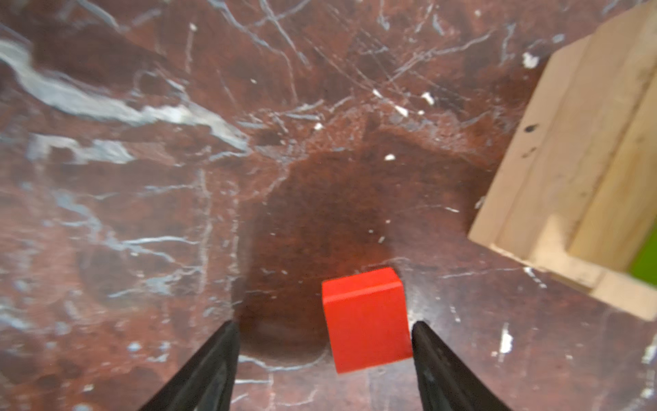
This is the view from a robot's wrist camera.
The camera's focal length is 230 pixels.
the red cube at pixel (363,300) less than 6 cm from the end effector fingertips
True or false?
true

